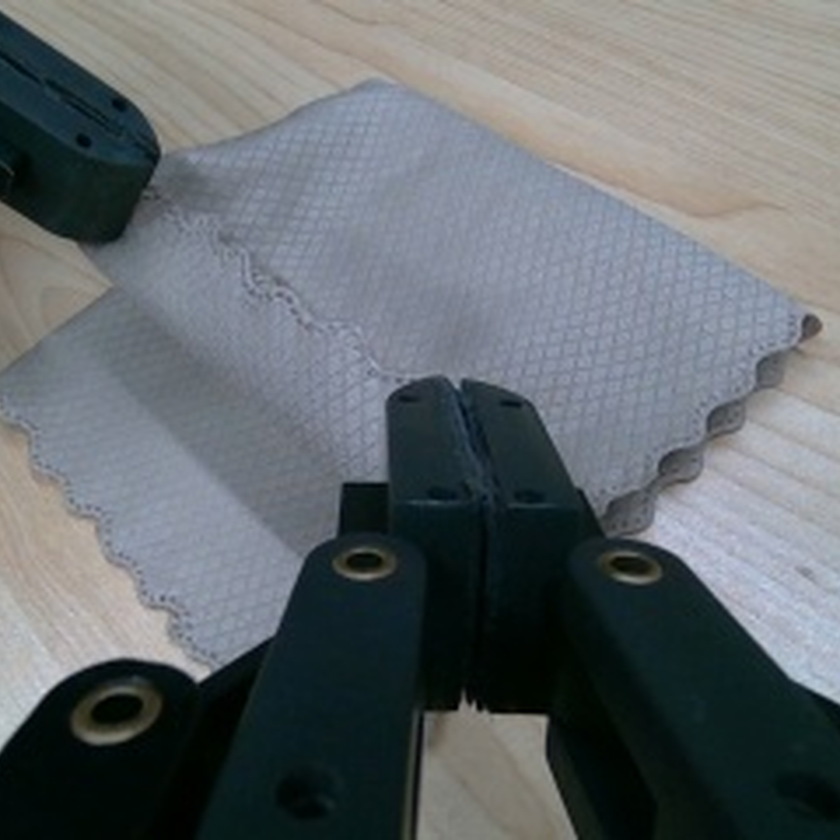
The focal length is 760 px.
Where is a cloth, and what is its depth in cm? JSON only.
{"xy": [358, 253], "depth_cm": 16.5}
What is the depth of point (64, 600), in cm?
14.9
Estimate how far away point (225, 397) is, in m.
0.17
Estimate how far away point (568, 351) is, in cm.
14.3
